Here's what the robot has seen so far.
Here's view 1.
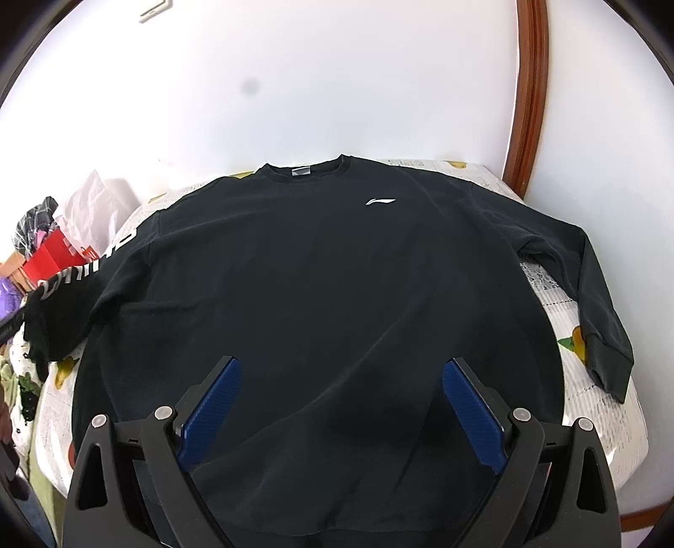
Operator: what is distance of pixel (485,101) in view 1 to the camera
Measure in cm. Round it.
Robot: 39
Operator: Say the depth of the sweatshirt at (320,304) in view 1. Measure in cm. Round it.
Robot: 25
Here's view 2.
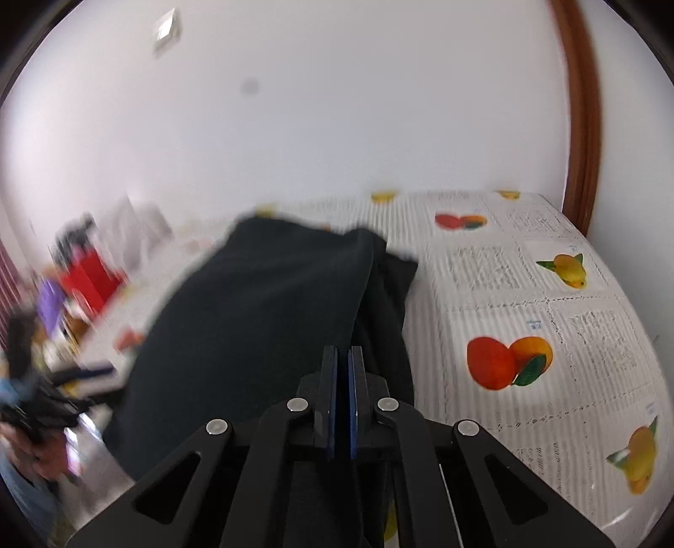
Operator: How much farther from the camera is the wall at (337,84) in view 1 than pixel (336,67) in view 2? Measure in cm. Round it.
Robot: 8
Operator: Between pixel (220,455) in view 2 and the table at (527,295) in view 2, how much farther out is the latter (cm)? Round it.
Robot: 17
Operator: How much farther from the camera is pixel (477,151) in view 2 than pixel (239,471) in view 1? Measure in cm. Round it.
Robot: 24
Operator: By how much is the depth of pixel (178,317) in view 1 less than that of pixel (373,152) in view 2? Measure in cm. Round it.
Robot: 18
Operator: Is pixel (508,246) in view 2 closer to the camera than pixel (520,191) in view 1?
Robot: Yes.
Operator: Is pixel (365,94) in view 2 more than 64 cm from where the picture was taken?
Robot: No.
